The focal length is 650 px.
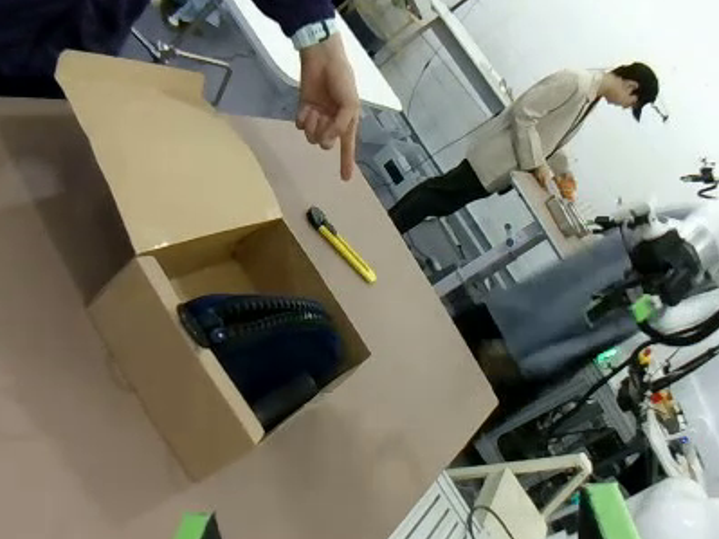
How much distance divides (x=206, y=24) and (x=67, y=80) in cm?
280.9

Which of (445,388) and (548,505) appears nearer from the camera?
(445,388)

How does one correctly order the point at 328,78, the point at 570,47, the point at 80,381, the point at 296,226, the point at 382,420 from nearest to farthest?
the point at 80,381
the point at 328,78
the point at 382,420
the point at 296,226
the point at 570,47

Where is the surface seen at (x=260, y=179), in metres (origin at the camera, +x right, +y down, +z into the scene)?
(-0.109, -0.100, 0.714)

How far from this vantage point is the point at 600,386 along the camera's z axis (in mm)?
2419

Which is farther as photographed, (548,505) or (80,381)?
(548,505)

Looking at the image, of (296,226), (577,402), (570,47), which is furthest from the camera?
(570,47)

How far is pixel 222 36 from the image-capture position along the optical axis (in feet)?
10.187

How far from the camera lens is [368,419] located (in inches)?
31.08

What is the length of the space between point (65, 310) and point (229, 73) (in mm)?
2421

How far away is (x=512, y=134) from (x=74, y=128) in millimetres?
2229

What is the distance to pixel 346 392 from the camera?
30.89 inches

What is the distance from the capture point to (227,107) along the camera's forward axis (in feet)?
9.032

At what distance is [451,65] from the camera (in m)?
4.242

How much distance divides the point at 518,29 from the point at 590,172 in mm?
1062

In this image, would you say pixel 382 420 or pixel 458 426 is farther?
pixel 458 426

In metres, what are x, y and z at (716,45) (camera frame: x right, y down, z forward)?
(2.206, -1.453, 3.528)

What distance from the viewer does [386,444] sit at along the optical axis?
0.792 meters

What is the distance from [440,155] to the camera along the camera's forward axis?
440.5 centimetres

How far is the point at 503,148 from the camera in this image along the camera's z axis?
2666mm

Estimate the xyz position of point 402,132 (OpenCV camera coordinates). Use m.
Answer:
(0.288, -0.936, 4.394)

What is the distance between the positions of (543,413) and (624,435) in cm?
35.3

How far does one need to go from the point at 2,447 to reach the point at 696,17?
4292 mm
